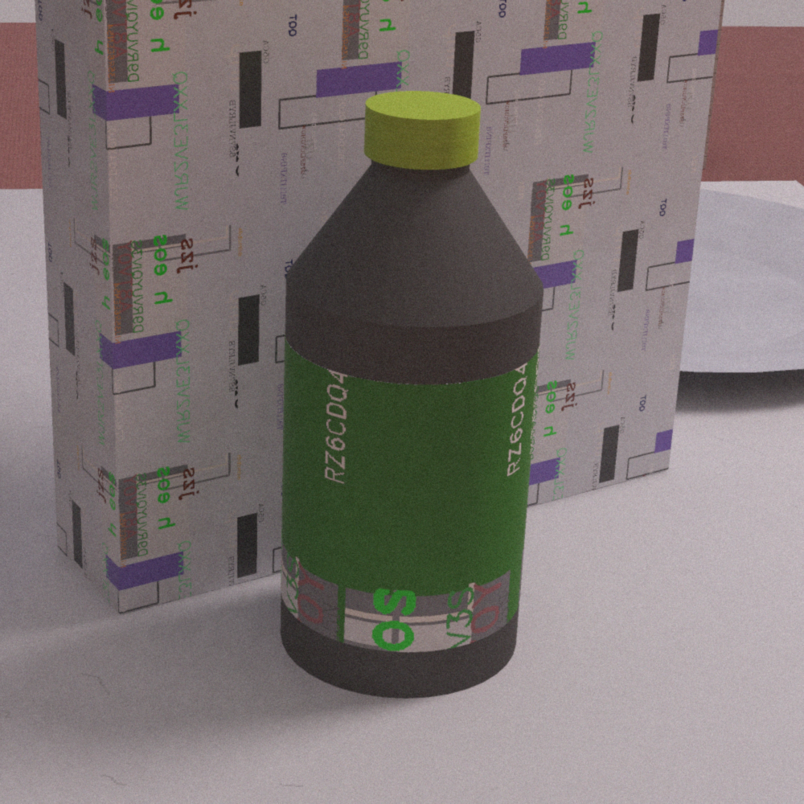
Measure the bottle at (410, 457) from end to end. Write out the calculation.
Real size ≈ 16.6 cm
Edge pixels: (406, 698), (418, 91)
Apparent size = √((418 - 406)² + (698 - 91)²) = 607 px
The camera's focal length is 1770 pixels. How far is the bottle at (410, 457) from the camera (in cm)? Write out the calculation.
Distance = focal length × real size / apparent size = 1770 × 16.6 / 607 = 48.4 cm
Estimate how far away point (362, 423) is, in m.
0.458
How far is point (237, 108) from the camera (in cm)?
48.3
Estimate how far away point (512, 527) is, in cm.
48.7
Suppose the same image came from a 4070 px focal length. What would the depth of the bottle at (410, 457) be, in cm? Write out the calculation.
Distance = focal length × real size / apparent size = 4070 × 16.6 / 607 = 111.3 cm
